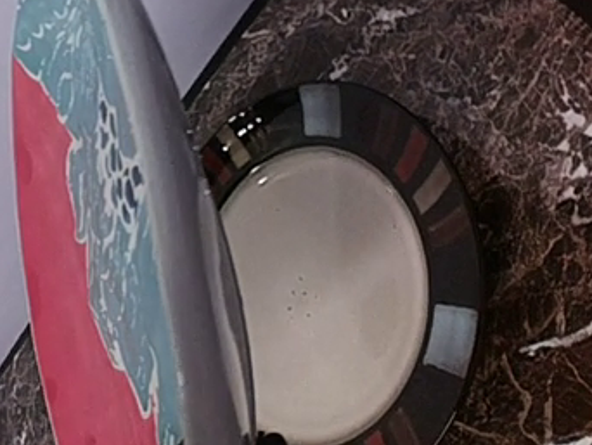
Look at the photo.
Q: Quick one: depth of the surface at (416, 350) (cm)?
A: 25.3 centimeters.
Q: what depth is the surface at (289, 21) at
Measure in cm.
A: 35.7 centimeters.
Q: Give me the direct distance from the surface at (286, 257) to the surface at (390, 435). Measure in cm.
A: 11.3 centimeters.
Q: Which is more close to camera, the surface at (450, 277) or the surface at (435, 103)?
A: The surface at (450, 277).
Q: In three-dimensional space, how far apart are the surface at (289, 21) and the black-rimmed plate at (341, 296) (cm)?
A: 17.6 centimeters.
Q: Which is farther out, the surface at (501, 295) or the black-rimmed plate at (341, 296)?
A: The black-rimmed plate at (341, 296).
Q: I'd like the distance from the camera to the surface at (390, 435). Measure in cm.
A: 25.2 centimeters.
